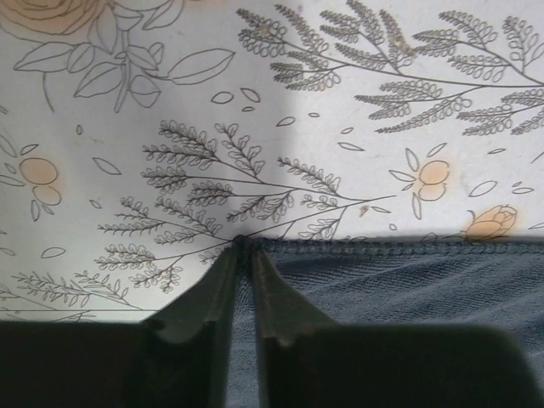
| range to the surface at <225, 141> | 4.8 in |
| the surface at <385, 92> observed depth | 4.6 in |
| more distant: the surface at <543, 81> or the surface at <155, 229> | the surface at <155, 229> |
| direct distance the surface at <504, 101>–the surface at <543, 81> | 0.5 in |
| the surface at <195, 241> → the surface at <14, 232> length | 2.8 in |
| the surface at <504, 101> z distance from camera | 4.7 in |
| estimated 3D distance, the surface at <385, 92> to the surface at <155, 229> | 3.8 in |
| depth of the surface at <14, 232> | 5.4 in |
